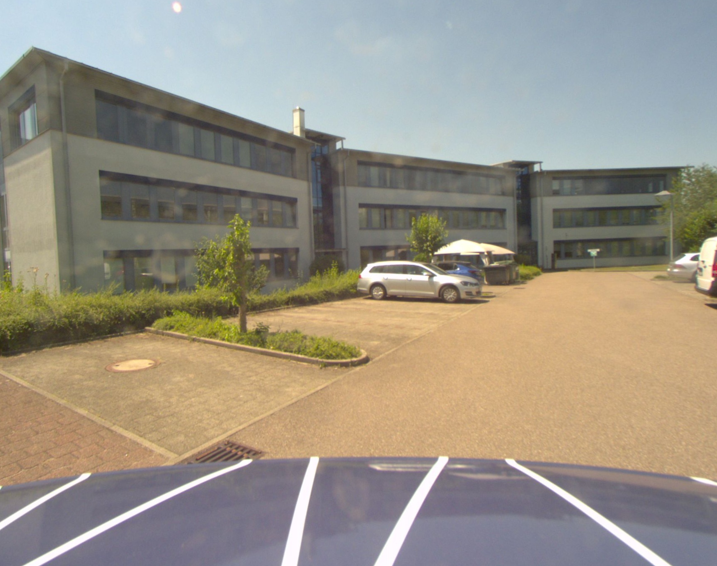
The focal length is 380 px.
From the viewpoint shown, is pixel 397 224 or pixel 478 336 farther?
pixel 397 224

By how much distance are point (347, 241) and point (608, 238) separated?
96.5 feet

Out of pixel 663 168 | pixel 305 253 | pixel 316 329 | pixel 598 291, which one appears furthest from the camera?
pixel 663 168

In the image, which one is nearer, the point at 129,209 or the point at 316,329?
the point at 316,329

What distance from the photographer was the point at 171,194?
16.7 meters

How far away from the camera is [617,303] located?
13580mm

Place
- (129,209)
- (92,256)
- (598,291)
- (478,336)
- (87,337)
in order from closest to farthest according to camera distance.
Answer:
1. (87,337)
2. (478,336)
3. (92,256)
4. (129,209)
5. (598,291)

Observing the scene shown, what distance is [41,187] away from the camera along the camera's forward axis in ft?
42.5

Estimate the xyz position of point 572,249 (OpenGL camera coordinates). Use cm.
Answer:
(2120, 347, -4131)

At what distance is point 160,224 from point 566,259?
3884 centimetres

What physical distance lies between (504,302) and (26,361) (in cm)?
1387

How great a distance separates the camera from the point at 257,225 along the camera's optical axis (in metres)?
21.3

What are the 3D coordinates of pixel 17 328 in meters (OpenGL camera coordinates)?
(-5.92, -0.80, -5.96)

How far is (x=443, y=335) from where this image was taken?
877cm

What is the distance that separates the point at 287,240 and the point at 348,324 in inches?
572

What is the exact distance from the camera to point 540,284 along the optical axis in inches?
909

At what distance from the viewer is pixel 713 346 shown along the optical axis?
24.7 ft

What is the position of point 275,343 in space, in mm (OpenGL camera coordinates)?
(-1500, -1060, -6590)

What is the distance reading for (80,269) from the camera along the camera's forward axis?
13342 millimetres

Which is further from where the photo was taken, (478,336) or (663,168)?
(663,168)

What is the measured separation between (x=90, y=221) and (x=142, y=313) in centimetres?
843

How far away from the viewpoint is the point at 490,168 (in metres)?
35.7

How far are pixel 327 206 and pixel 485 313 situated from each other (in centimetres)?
1871
